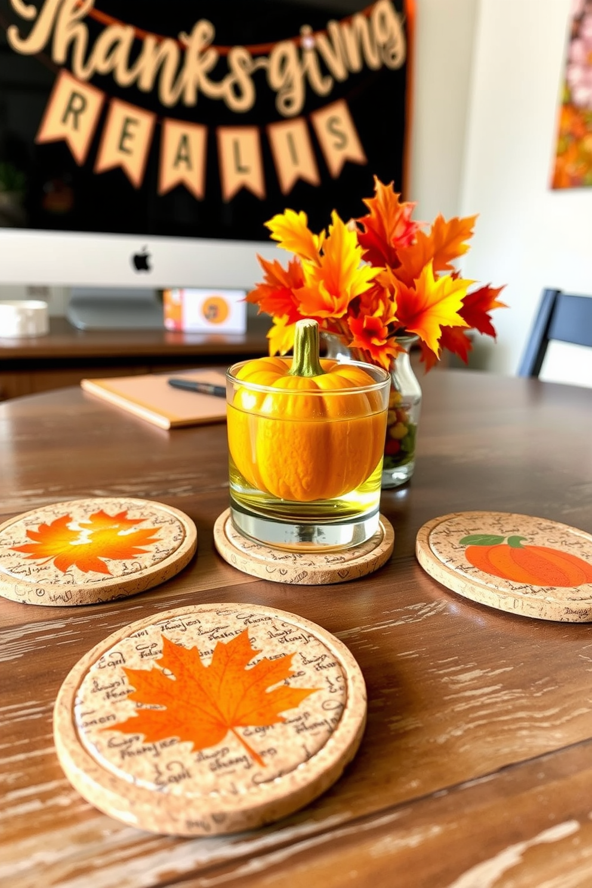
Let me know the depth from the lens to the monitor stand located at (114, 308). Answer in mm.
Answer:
around 1579 millimeters
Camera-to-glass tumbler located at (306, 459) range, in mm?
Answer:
around 480 millimeters
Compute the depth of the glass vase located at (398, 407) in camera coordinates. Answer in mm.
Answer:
around 603 millimeters
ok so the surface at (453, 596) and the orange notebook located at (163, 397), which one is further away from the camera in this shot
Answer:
the orange notebook located at (163, 397)
